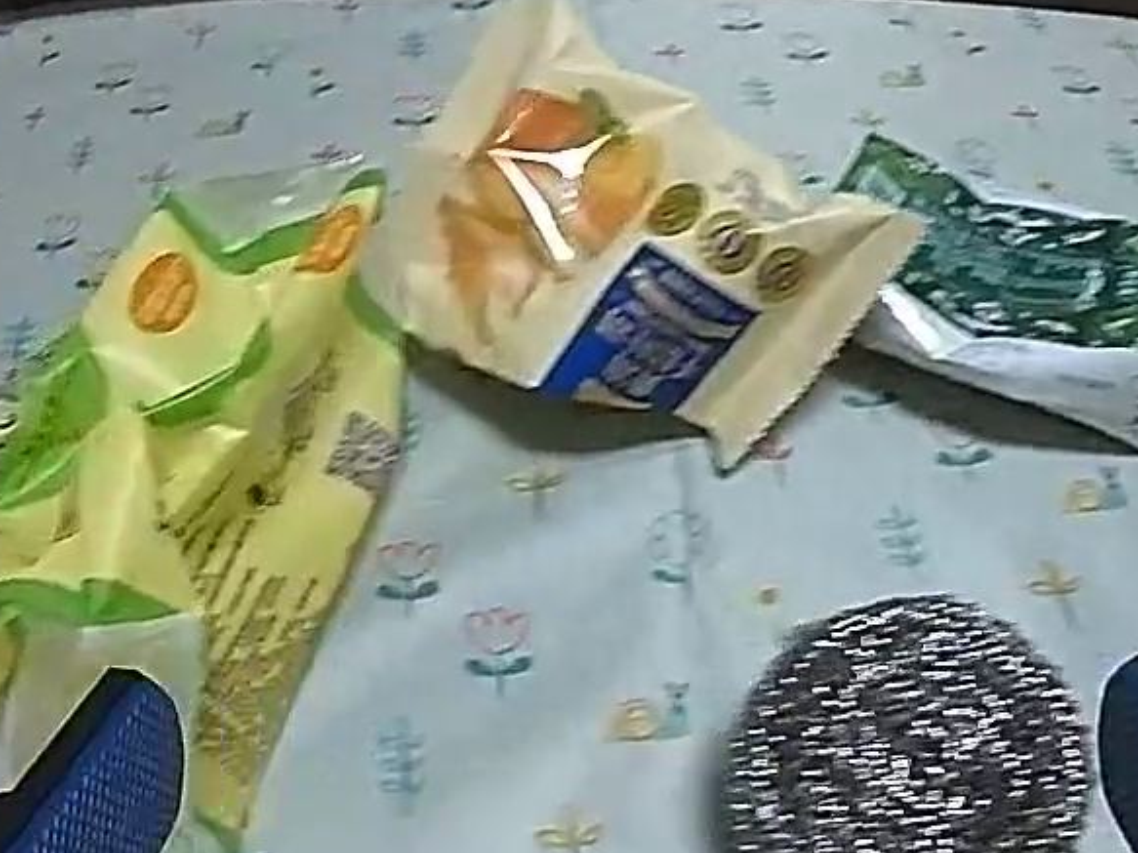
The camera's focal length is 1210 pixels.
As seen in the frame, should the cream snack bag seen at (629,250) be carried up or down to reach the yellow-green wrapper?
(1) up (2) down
2
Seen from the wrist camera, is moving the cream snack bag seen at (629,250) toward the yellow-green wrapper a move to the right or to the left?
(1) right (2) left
2
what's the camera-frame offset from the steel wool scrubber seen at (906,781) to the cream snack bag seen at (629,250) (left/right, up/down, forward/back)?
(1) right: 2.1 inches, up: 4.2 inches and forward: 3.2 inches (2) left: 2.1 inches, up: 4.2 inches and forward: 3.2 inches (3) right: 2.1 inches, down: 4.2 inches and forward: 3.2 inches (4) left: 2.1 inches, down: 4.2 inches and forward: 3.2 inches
2
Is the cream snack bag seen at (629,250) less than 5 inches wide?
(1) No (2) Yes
2
